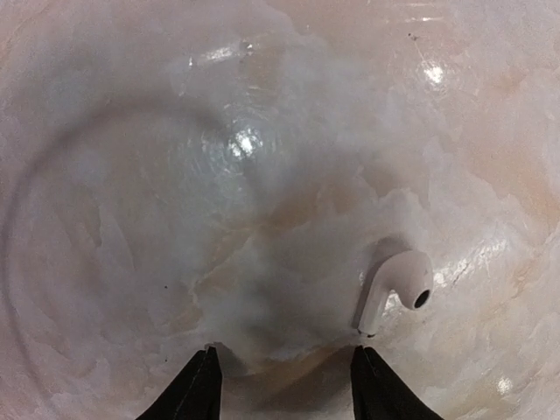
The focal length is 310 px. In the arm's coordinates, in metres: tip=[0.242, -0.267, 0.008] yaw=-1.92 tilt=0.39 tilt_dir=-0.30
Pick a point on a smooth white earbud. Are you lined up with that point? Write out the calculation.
Smooth white earbud: at (407, 273)
Where the gripper would land: (284, 360)
Error right in the image ~ 0.040 m
Error up in the image ~ 0.030 m
Image right, in the arm's axes = (cos(yaw), sin(yaw)) = (cos(-1.92), sin(-1.92)) = (-0.342, -0.940)
Image up, in the arm's axes = (-sin(yaw), cos(yaw)) = (0.940, -0.342)
Move = error right * image right + error up * image up = 0.040 * (-0.342, -0.940) + 0.030 * (0.940, -0.342) = (0.015, -0.048) m
Goal = tip + move = (0.242, -0.267) + (0.015, -0.048) = (0.257, -0.315) m
Distance to move = sqrt(0.015**2 + (-0.048)**2) = 0.050 m
Lined up (within 0.02 m)? 0.050 >= 0.02, so no
